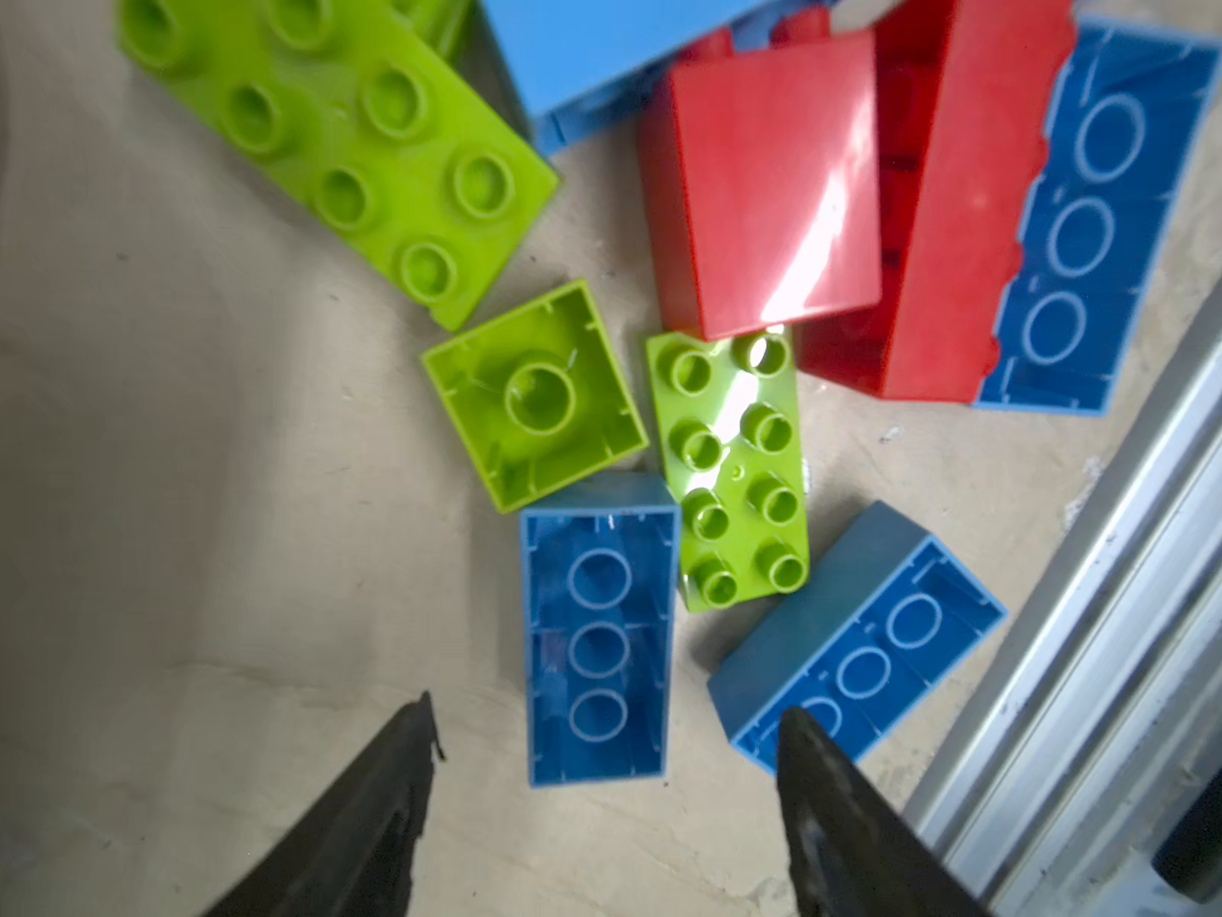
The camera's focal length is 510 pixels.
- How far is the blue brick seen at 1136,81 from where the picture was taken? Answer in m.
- Approximately 0.09 meters
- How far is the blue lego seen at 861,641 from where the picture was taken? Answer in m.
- Approximately 0.12 meters
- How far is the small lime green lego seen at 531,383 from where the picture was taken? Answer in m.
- Approximately 0.10 meters
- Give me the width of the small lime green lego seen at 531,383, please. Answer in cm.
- Approximately 3 centimeters
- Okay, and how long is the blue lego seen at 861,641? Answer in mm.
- Approximately 64 millimeters
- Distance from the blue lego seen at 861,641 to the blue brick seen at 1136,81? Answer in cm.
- Approximately 11 centimeters
